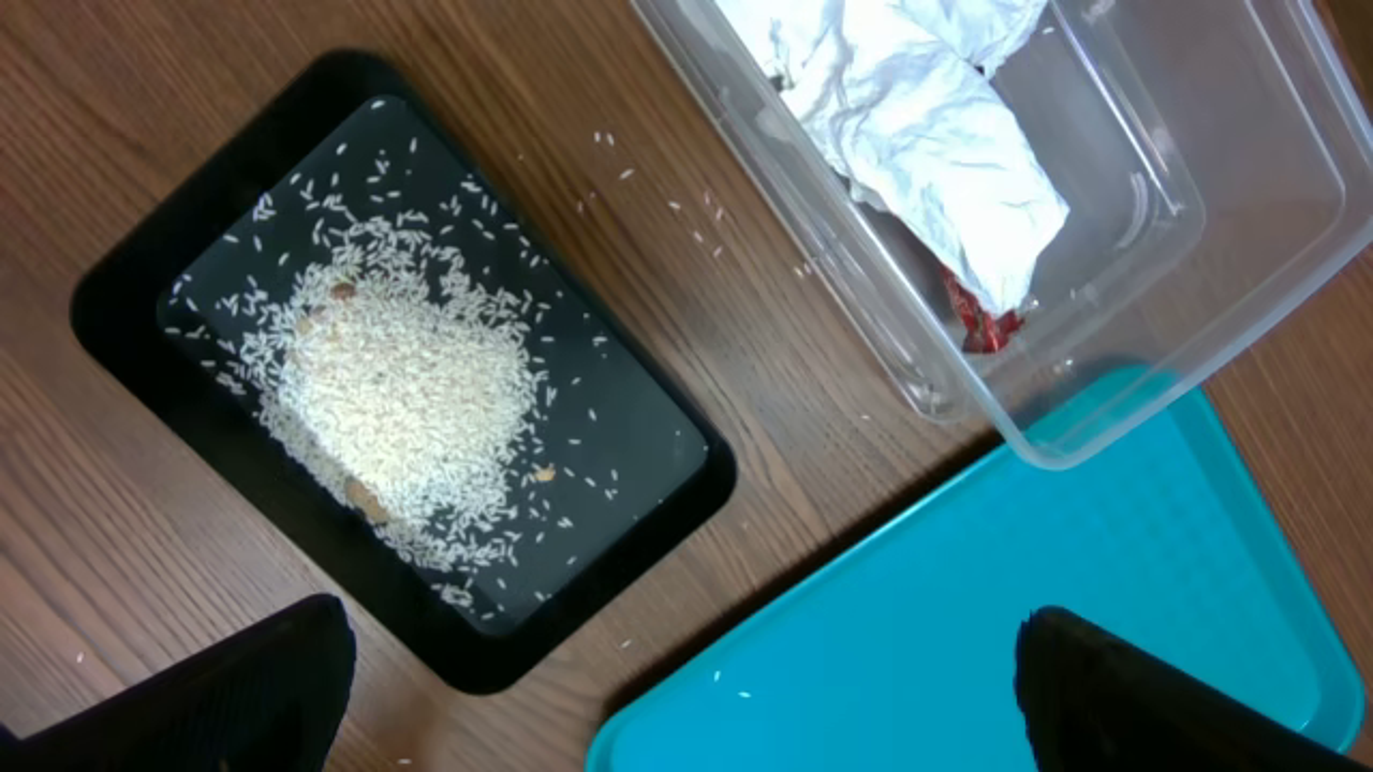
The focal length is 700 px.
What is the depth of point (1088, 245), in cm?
37.1
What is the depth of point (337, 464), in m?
0.359
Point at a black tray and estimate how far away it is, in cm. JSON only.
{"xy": [651, 438], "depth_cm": 37.2}
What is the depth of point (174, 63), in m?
0.324
